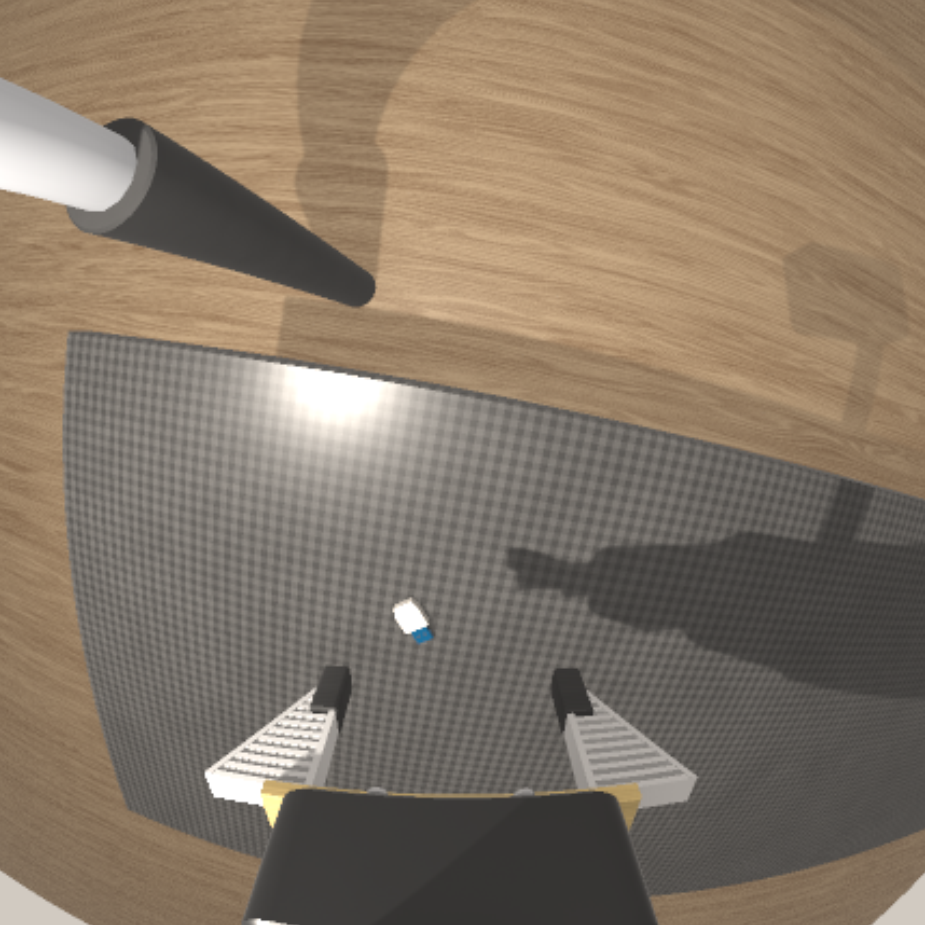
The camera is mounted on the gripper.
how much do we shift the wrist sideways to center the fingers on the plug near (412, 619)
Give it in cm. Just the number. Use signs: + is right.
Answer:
-2.8
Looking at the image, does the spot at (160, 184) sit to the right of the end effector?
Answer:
Nope.
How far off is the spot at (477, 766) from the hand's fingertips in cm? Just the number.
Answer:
28.6
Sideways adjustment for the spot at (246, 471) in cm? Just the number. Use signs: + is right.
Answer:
-14.0
